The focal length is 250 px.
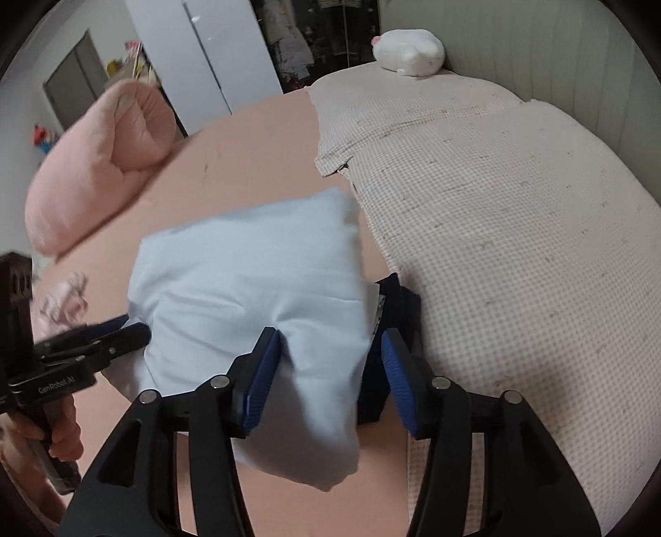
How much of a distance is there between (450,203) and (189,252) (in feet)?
0.740

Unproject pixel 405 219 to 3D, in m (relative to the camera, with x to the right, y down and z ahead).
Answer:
(0.075, -0.051, 0.239)

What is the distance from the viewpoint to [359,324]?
11.1cm

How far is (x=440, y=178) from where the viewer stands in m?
0.245

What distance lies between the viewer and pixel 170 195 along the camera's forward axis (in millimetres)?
497

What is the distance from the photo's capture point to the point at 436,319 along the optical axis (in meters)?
0.172

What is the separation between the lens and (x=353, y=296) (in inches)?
4.59

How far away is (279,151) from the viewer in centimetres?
46.3

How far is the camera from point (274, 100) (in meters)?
0.799

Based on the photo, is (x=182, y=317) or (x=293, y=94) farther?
(x=293, y=94)

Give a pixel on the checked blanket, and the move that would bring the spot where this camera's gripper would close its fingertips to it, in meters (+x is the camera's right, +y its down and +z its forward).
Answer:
(516, 247), offset (0.146, -0.055, 0.030)

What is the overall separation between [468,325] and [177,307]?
7.54 inches

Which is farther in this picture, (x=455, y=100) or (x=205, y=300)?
(x=455, y=100)

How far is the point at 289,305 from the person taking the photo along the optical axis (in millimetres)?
120

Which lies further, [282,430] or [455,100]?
[455,100]

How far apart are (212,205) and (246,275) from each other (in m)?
0.331

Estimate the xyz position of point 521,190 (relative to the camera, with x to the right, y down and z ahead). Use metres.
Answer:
(0.185, -0.077, 0.182)

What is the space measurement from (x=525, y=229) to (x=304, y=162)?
353 mm
